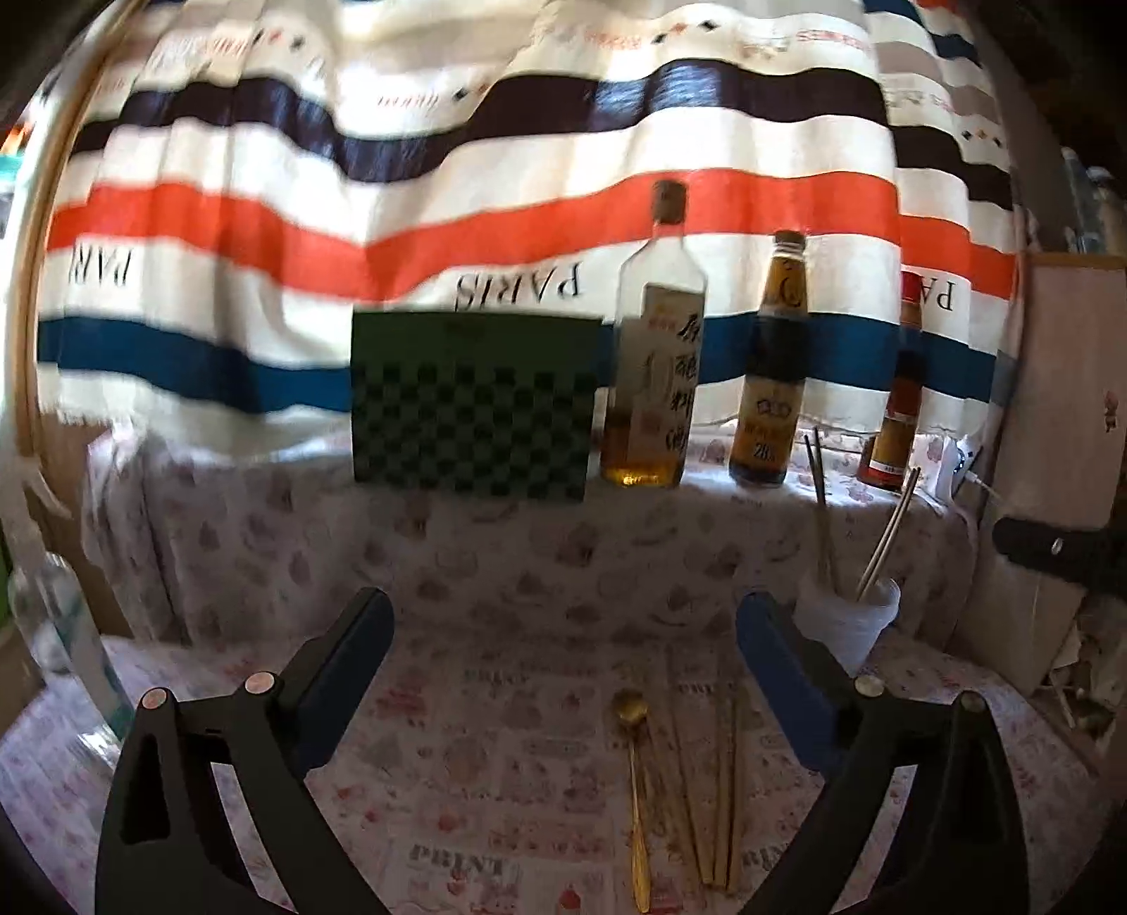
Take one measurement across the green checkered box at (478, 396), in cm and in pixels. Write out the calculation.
Real size: about 12.8 cm
Edges: (472, 494), (484, 310)
Size in pixels = sqrt((484 - 472)^2 + (494 - 310)^2) = 184 px
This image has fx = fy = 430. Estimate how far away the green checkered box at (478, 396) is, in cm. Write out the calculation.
Distance = focal length * real size / size in pixels = 430 * 12.8 / 184 = 29.9 cm
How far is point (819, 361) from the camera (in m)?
0.342
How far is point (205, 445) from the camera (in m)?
0.295
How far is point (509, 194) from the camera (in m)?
0.315
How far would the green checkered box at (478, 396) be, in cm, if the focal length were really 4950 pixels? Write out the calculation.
Distance = focal length * real size / size in pixels = 4950 * 12.8 / 184 = 344.3 cm
